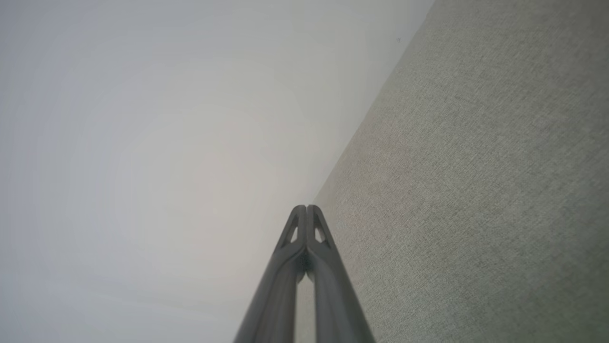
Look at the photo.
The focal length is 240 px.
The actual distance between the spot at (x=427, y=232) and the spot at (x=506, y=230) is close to 55 mm.
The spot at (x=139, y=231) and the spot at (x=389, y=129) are 696 mm apart.
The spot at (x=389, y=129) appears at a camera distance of 288 mm.
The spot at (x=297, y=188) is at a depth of 612 mm.
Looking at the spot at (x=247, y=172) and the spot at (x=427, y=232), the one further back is the spot at (x=247, y=172).
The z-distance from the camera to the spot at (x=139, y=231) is 640 mm.
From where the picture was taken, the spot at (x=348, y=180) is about 342 mm away.
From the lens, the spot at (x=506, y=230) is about 134 mm away.
